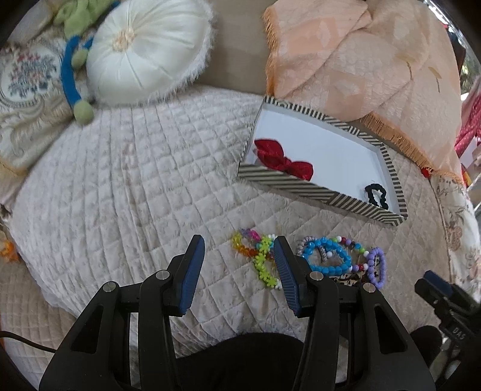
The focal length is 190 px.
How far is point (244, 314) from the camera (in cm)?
17.7
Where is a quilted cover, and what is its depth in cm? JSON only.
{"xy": [127, 186], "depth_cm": 24.6}
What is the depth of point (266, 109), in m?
0.394
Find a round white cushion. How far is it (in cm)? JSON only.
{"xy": [156, 57], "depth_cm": 29.6}
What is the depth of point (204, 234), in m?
0.223
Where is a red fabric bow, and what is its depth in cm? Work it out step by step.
Location: (269, 151)
Edge pixels: (254, 142), (310, 179)
Size in pixels = √((310 - 254)² + (179 - 142)²) = 67 px
True size ≈ 10.9 cm
Depth = focal length × true size / size in pixels = 190 × 10.9 / 67 = 30.9 cm
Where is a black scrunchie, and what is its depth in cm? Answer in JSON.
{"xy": [375, 186], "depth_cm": 29.0}
